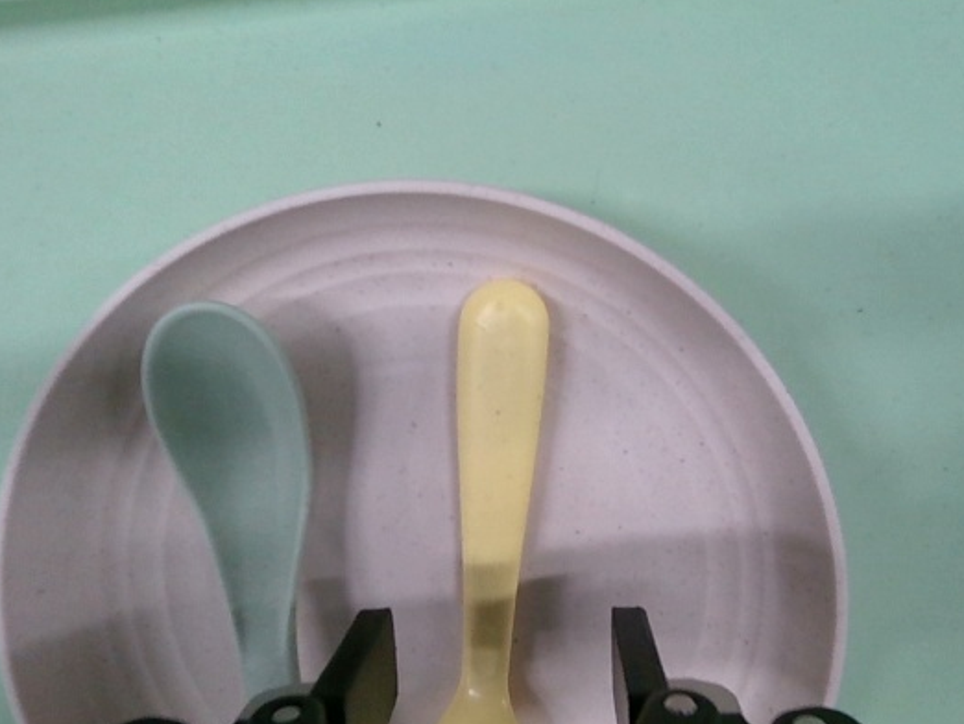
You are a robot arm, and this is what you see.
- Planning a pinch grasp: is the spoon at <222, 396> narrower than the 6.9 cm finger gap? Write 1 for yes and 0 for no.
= 1
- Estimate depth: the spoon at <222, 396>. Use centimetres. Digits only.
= 16.9
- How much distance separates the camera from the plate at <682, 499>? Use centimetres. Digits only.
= 18.5
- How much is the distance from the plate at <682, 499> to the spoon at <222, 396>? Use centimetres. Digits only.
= 11.7
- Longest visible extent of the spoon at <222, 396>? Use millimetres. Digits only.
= 76
